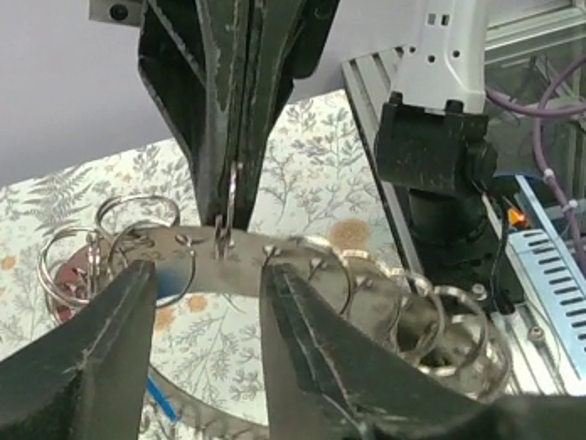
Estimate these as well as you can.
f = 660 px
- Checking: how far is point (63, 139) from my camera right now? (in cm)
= 87.2
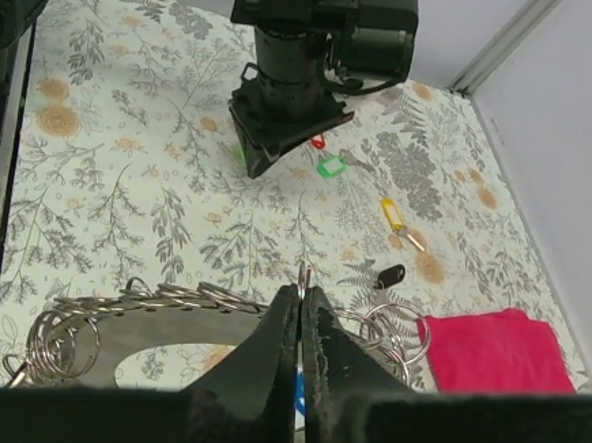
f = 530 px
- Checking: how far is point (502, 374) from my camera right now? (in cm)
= 59.2
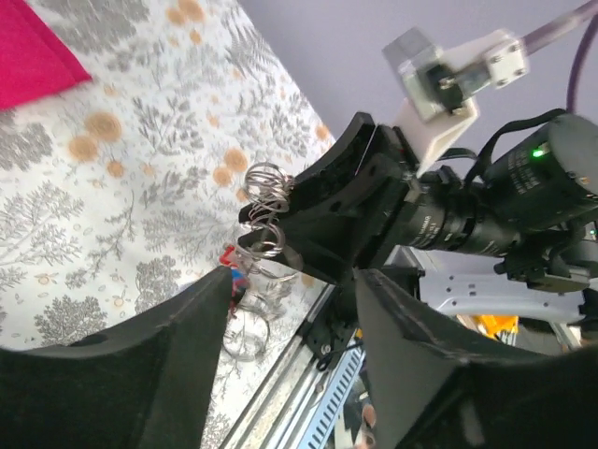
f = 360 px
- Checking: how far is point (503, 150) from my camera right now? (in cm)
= 63.1
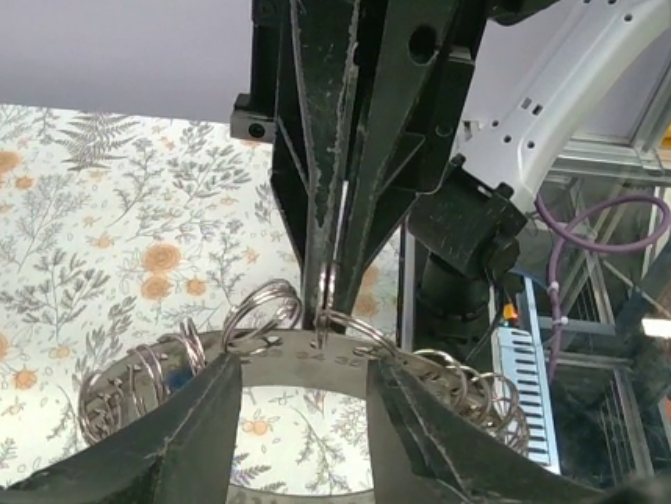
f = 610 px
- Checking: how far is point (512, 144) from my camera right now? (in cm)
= 47.4
